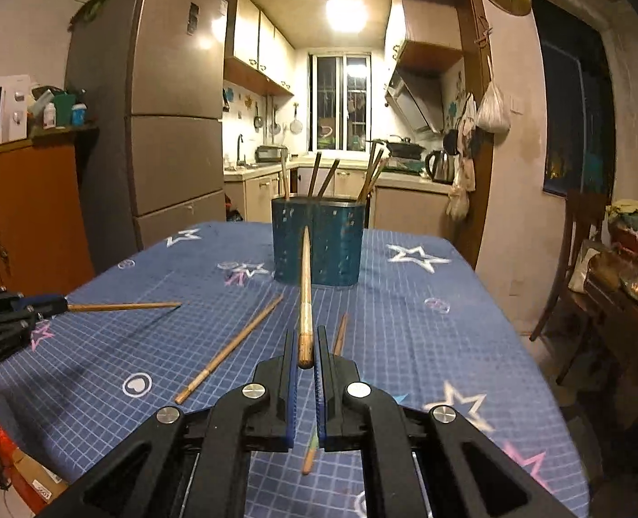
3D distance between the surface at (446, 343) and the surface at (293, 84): 3.5 m
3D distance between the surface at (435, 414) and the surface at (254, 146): 3.3 m
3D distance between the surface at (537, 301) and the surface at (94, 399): 2.0 m
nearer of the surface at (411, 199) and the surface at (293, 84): the surface at (411, 199)
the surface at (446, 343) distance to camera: 0.3 m
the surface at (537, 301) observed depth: 1.3 m
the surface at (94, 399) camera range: 0.2 m
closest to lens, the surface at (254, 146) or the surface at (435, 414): the surface at (435, 414)
